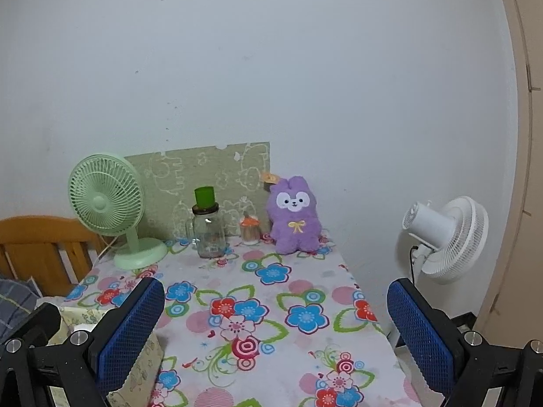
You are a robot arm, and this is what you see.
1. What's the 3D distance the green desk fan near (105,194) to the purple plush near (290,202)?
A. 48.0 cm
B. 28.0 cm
A. 48.0 cm
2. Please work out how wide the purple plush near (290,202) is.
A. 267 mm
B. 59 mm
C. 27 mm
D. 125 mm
D. 125 mm
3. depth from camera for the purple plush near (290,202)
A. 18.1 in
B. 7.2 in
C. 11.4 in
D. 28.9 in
D. 28.9 in
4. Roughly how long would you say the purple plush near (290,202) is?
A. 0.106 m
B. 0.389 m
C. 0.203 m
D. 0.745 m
C. 0.203 m
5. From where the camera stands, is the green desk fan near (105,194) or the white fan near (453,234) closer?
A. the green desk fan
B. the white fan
A. the green desk fan
